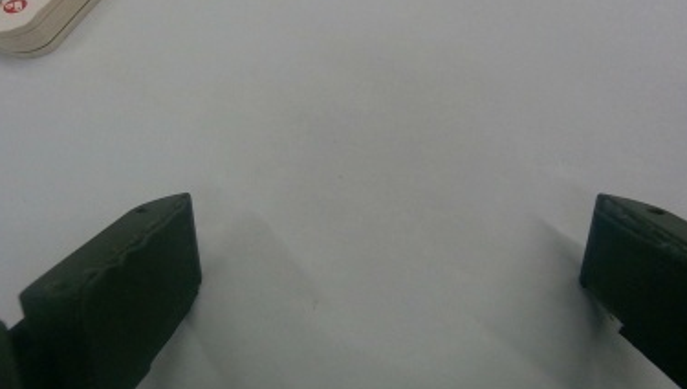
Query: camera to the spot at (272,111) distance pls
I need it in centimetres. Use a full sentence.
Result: Along the camera's viewing axis, the spot at (272,111) is 11.9 cm out.
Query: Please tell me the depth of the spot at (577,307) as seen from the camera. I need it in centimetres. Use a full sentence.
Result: The spot at (577,307) sits 9.4 cm from the camera.
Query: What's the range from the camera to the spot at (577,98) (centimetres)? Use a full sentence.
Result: The range from the camera to the spot at (577,98) is 11.9 cm.
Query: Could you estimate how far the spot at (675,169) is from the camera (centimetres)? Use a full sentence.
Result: The estimated depth of the spot at (675,169) from the camera is 10.9 cm.
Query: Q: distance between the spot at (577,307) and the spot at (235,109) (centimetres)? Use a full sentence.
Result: The vector from the spot at (577,307) to the spot at (235,109) has a length of 10.6 cm.
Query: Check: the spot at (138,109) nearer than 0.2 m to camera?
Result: yes
